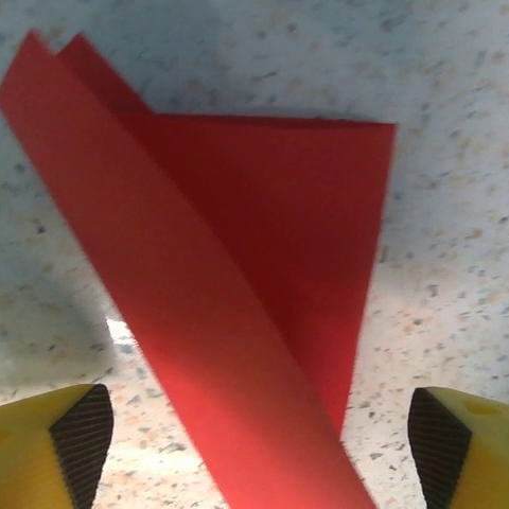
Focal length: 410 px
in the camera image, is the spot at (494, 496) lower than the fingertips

yes

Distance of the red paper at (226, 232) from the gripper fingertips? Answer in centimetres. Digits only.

4.0

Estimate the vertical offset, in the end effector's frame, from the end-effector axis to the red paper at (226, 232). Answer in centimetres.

up: 3.6

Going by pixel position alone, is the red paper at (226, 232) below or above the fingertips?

above

